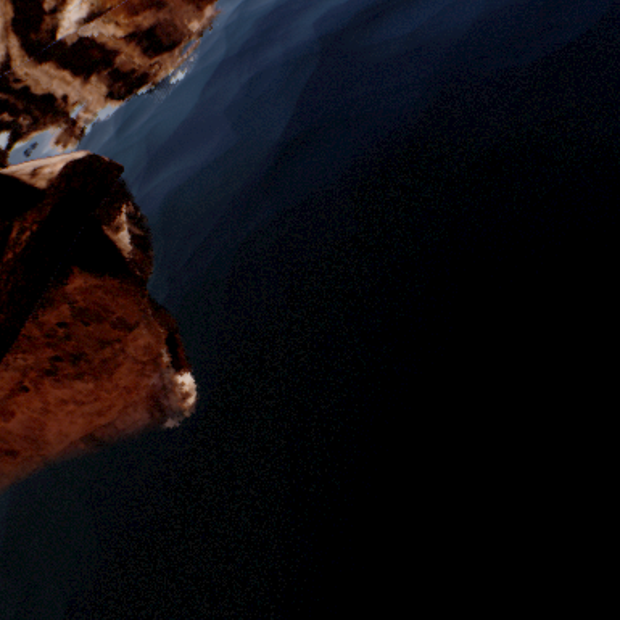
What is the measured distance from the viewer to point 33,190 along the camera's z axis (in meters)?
16.6

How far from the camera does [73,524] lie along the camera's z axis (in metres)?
11.2

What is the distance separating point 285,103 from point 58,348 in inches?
416

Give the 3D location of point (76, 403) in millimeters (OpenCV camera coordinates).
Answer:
(-5987, 2400, 13521)

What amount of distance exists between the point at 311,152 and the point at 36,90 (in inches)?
1144

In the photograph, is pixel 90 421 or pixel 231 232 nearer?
pixel 90 421

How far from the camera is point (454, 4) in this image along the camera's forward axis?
15.7 metres

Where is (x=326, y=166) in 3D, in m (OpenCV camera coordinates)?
(0.47, -3.94, 14.11)

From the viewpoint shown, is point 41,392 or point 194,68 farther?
point 194,68

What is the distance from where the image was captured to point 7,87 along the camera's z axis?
131ft

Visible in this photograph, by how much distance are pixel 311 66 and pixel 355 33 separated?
1.90 metres

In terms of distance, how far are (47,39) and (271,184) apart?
37490 mm

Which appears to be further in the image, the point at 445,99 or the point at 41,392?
the point at 41,392

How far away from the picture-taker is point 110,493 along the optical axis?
11188mm

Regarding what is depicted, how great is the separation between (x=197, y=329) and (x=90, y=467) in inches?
154

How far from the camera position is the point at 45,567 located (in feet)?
35.7

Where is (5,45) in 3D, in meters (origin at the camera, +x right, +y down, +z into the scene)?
(-24.40, -21.27, 42.31)

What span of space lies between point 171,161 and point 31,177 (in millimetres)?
4585

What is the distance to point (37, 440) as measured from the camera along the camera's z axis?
13403mm

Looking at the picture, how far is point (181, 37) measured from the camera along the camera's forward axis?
87.5 ft

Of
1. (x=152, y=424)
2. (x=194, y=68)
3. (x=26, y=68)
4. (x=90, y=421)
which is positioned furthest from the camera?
(x=26, y=68)

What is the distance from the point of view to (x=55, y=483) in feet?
40.0

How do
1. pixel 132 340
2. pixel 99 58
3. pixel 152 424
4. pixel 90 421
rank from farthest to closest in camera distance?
pixel 99 58 → pixel 132 340 → pixel 90 421 → pixel 152 424
